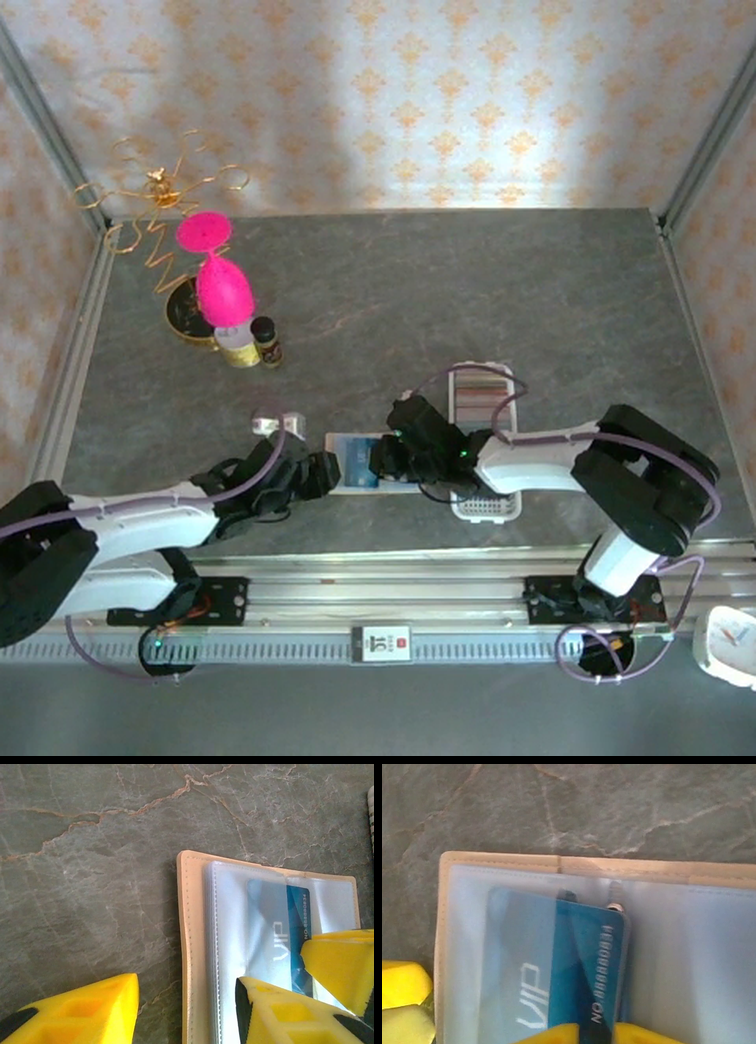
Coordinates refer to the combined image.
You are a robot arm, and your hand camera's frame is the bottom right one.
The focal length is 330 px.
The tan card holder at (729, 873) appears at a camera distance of 7.7 centimeters.
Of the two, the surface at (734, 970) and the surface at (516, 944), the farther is the surface at (516, 944).
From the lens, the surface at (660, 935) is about 8.9 centimeters away.
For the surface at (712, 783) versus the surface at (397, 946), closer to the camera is the surface at (712, 783).
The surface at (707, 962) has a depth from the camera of 8.1 centimeters.
